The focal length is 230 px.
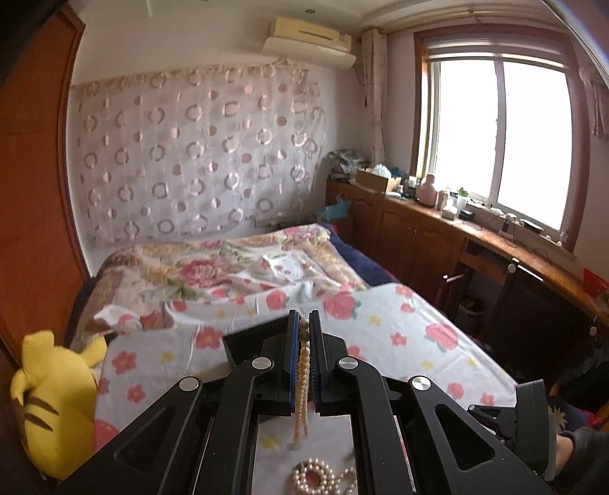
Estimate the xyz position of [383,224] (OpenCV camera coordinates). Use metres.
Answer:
(0.614, -0.269, 1.731)

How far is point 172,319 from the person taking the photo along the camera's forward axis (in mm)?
595

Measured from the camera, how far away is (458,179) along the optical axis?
1.563 m

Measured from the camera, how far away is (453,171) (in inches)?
62.31

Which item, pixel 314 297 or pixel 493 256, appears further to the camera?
pixel 493 256

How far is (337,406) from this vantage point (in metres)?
0.063

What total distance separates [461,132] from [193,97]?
2.196m

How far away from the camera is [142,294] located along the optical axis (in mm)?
819

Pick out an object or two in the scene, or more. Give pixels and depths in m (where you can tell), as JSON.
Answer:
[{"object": "flowered quilt", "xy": [228, 266], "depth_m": 1.124}, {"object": "thin pearl necklace", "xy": [302, 385]}, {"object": "yellow plush toy", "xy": [53, 399]}]

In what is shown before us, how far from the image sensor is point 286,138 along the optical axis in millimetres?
1911

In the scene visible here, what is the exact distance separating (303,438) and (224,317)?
479 millimetres

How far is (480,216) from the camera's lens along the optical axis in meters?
1.293

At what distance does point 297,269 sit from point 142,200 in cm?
149.8

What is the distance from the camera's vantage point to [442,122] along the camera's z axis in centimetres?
151.8

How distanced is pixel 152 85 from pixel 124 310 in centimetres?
173.8

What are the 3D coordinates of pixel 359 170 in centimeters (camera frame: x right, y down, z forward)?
(48.0, -76.1, 188.0)

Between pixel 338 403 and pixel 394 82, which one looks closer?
pixel 338 403

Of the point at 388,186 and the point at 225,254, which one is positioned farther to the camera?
the point at 388,186
